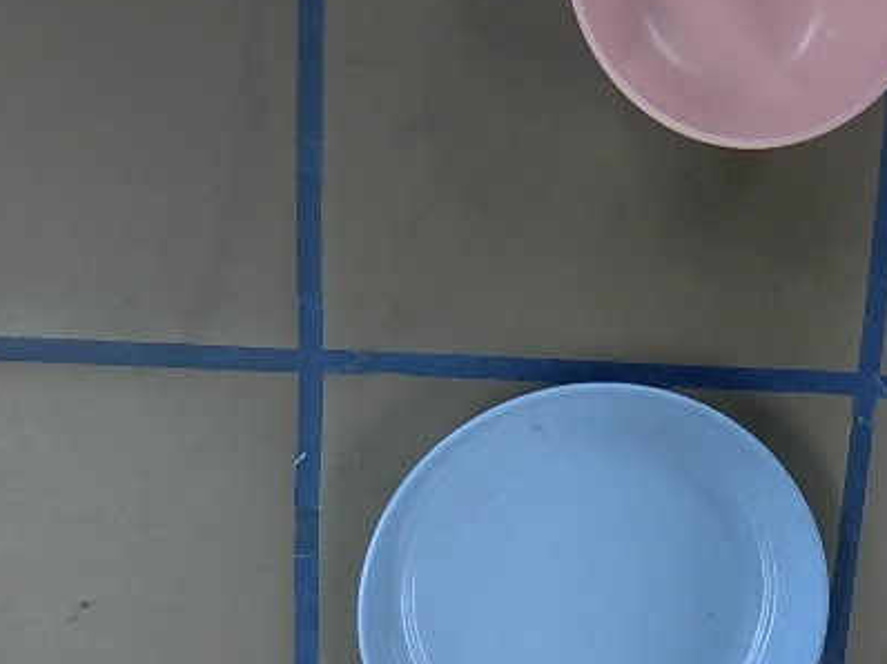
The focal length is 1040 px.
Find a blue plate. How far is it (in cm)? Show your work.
Position in the image: (591, 622)
Endpoints: (359, 606), (825, 606)
Size in the image = 825 - 359 = 466 px
Actual size ≈ 19.9 cm
Depth = focal length · actual size / size in the image = 1040 · 19.9 / 466 = 44.4 cm
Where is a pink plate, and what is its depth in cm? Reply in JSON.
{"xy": [754, 21], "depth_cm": 40.9}
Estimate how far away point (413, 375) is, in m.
0.438
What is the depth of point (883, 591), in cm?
47.4
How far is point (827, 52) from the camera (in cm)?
40.0
